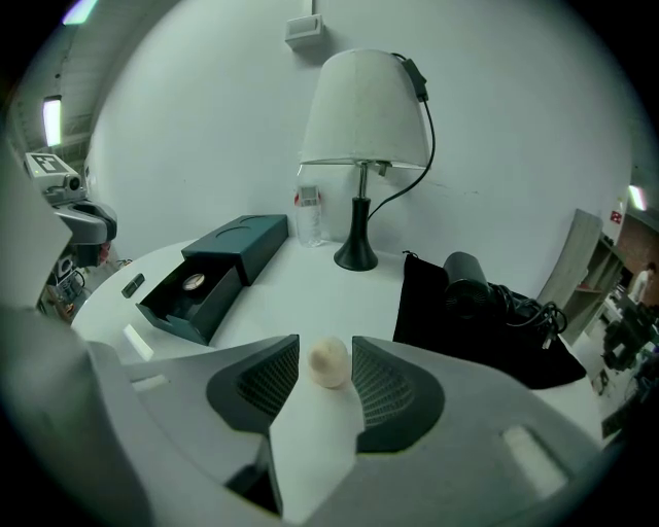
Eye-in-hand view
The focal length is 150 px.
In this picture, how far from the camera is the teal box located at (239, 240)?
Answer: ~27 cm
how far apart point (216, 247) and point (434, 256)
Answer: ~51 cm
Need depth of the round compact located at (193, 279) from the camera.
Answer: ~23 cm
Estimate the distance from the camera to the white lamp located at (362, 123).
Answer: ~14 cm
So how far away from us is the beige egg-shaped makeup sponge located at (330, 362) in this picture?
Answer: ~11 cm
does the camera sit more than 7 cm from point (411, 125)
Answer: Yep
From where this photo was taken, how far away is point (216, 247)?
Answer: ~25 cm
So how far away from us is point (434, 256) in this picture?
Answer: ~37 cm
